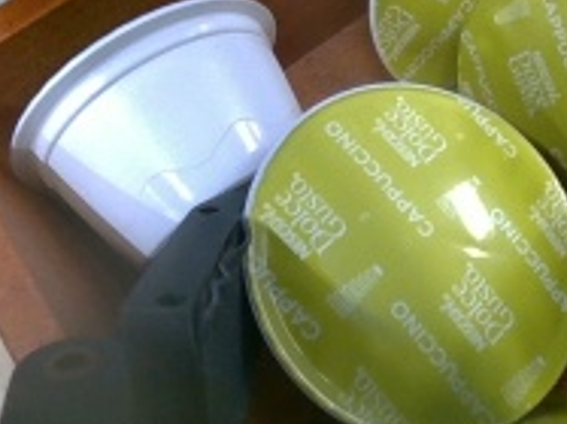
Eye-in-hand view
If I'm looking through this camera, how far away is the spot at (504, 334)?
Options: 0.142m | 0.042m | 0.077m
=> 0.077m
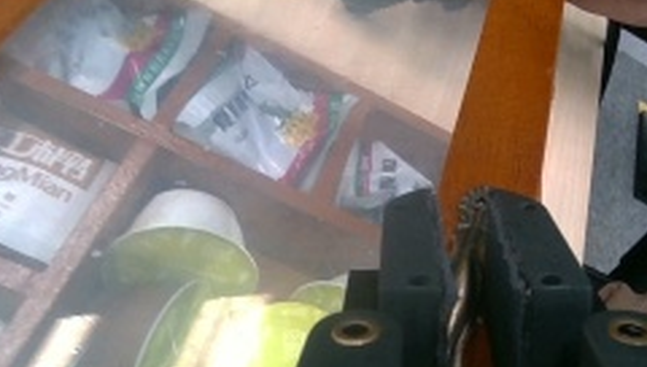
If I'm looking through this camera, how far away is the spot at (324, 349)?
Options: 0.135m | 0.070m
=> 0.070m
